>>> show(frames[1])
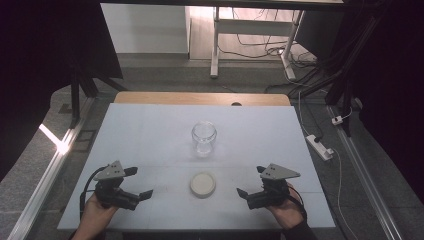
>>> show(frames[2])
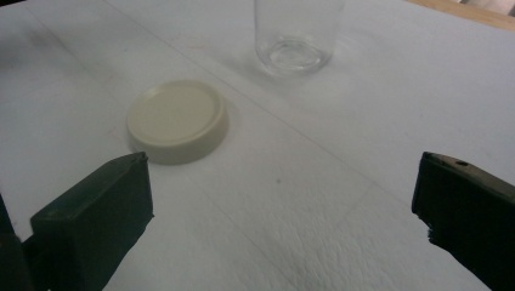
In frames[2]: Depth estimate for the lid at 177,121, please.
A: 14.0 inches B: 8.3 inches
B
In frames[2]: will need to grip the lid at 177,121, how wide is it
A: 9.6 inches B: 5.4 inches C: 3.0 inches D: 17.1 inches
C
